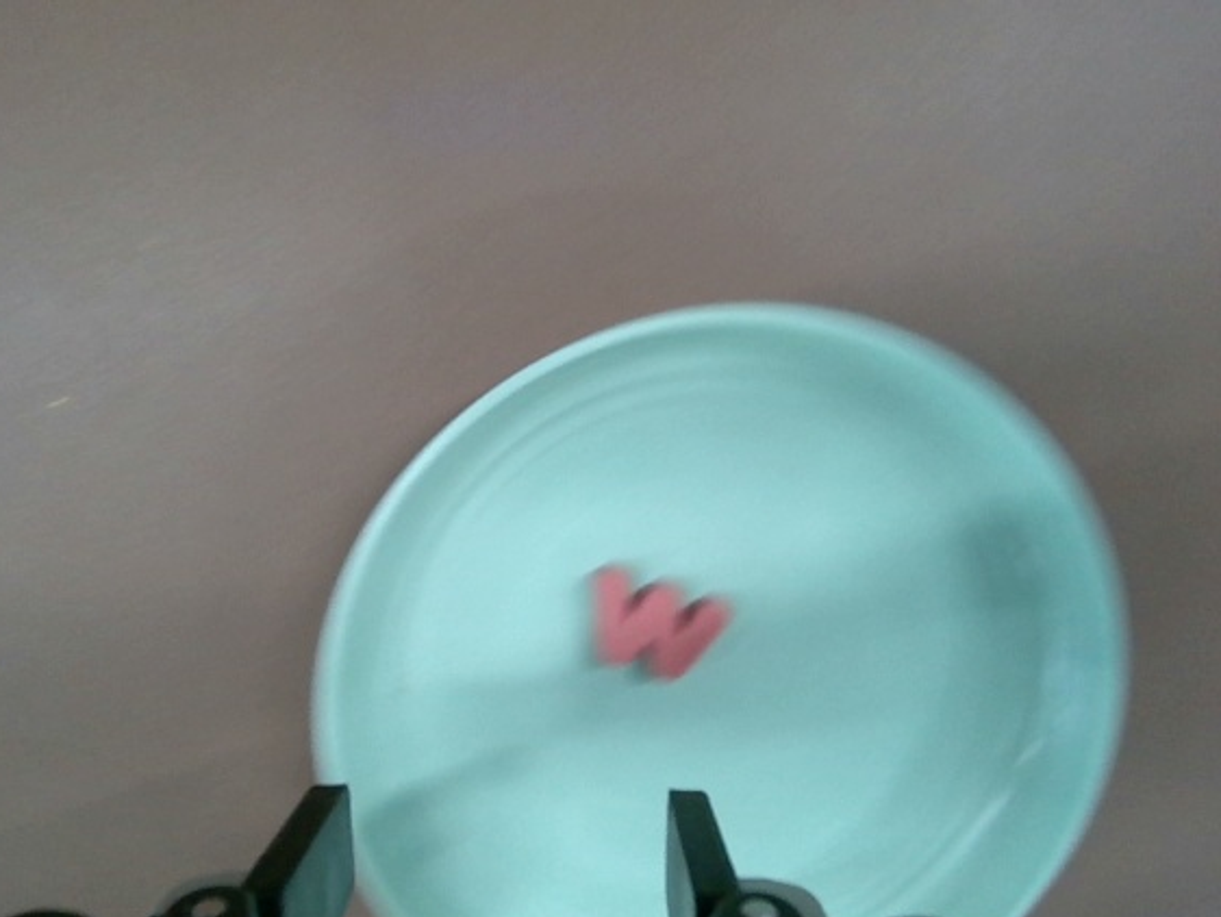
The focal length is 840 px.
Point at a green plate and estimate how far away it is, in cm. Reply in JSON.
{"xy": [898, 718], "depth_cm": 22.9}
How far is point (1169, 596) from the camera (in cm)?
23.2
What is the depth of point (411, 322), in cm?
20.8
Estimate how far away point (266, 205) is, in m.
0.201
